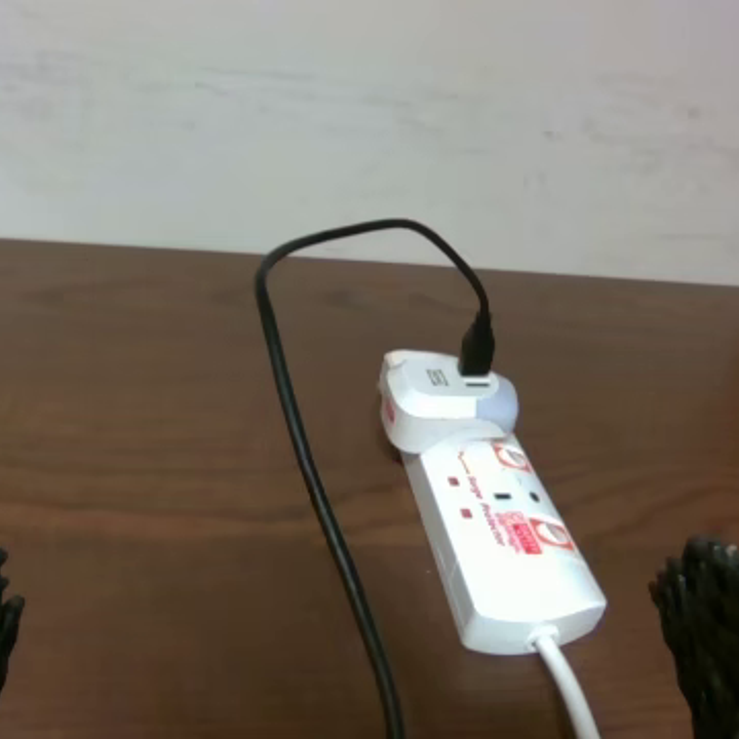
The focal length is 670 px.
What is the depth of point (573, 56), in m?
0.557
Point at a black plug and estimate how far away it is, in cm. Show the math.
Position in the image: (479, 339)
Edges: (473, 375), (482, 312)
Size in the image = √((482 − 473)² + (375 − 312)²) = 64 px
Actual size ≈ 3.4 cm
Depth = focal length × actual size / size in the image = 670 × 3.4 / 64 = 35.6 cm
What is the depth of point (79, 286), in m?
0.541
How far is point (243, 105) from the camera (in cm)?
55.2
